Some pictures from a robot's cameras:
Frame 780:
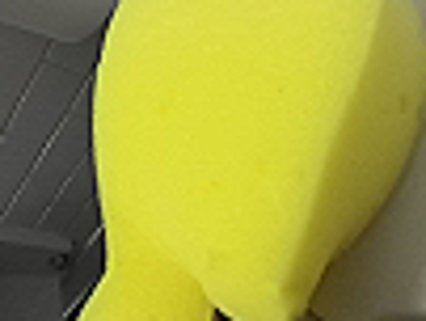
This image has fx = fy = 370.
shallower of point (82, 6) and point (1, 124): point (82, 6)
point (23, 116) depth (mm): 579
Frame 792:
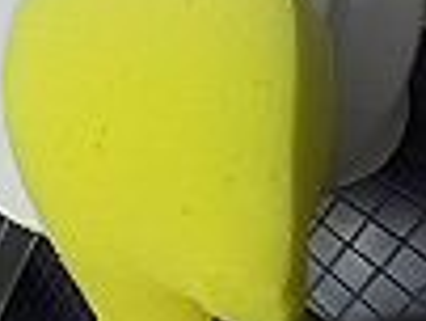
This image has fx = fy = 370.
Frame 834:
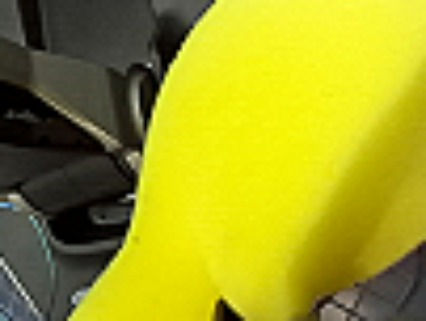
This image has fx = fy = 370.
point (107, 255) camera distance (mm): 442
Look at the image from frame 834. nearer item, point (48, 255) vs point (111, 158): point (111, 158)
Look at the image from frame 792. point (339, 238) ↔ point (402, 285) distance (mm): 93
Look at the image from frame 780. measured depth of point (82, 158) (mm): 694
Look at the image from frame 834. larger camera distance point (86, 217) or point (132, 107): point (86, 217)
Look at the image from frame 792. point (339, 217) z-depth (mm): 543
